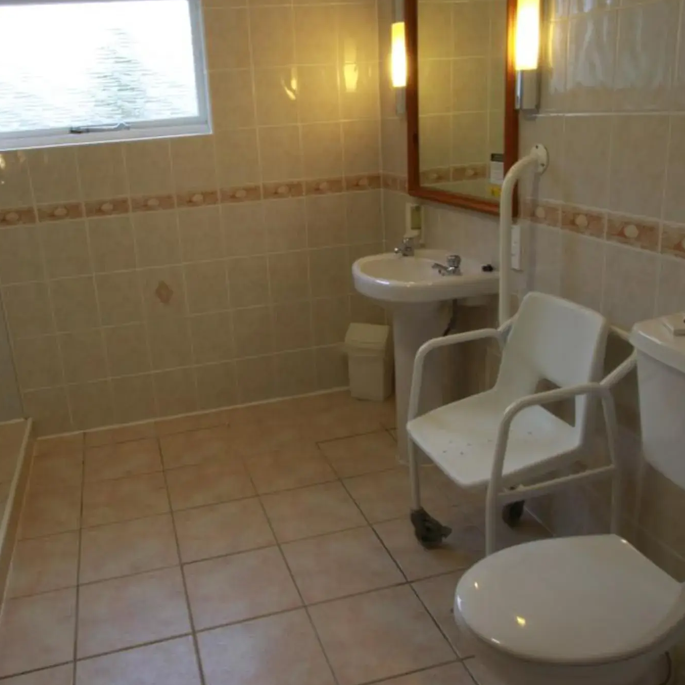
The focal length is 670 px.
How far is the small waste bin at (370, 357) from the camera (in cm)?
318.9
